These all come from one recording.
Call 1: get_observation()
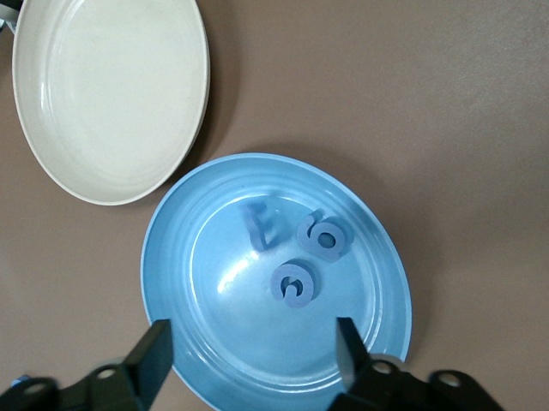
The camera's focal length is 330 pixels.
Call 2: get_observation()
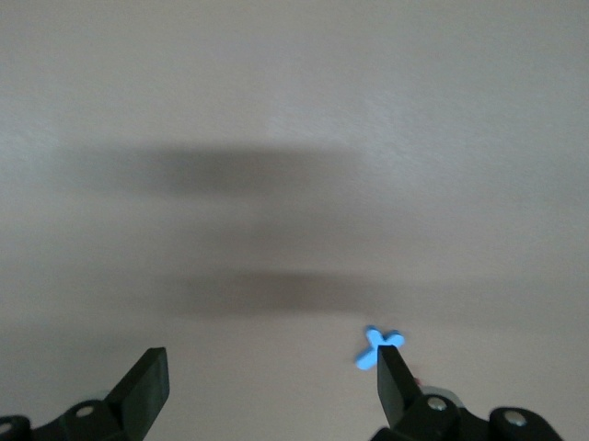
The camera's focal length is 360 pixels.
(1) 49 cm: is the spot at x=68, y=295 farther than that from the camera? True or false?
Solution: False.
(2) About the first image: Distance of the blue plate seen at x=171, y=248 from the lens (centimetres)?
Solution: The blue plate seen at x=171, y=248 sits about 26.7 cm away.
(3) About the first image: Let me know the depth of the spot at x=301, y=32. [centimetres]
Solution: Approximately 22.1 cm.
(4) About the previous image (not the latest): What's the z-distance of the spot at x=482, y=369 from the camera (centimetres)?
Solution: Depth: 20.7 cm.
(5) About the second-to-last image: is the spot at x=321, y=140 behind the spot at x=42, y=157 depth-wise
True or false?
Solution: False.
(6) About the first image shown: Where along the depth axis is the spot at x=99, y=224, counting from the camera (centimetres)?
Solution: It's 31.6 cm away.
